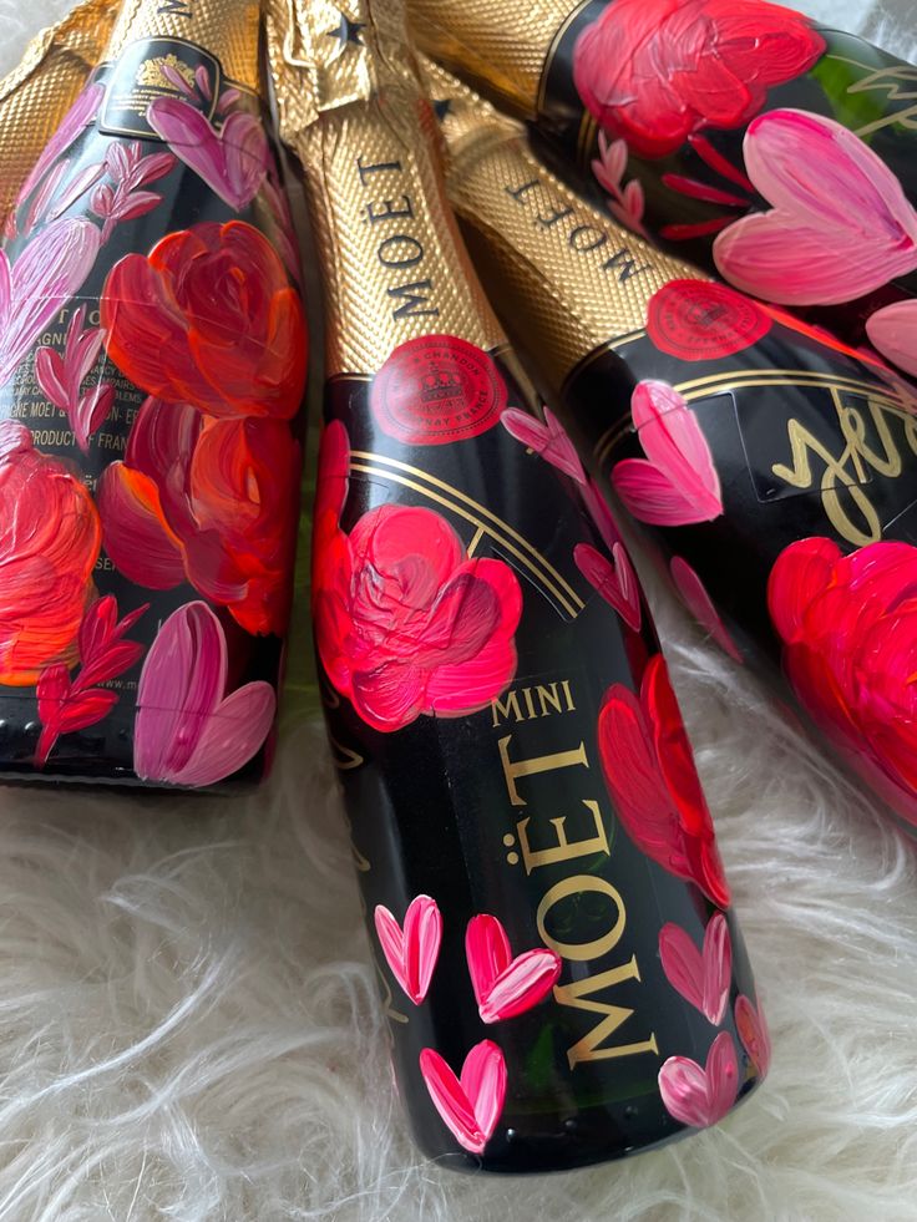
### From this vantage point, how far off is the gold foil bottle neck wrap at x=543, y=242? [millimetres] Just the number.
311

